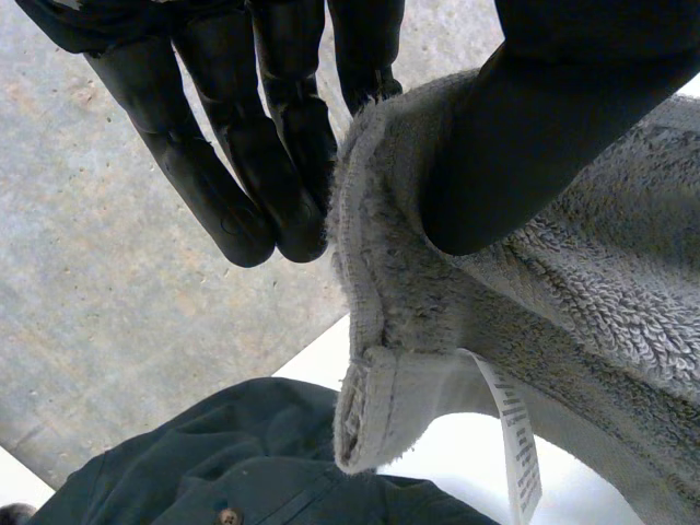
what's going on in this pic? A black robotic hand is holding the edge of a grey terry cloth over a white surface, with dark buttoned fabric at the bottom of the frame.
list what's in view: black robot fingers, grey terry cloth with a label, dark buttoned fabric, white surface, grey floor
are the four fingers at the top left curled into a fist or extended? mostly extended
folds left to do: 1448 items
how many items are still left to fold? There are 1448 items left to fold.
Is point x=220, y=338 more distant from the camera than 130 cm? No
Which is further off, the dark garment at x=220, y=476 or point x=294, y=292? That's point x=294, y=292.
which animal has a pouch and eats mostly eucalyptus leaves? koala
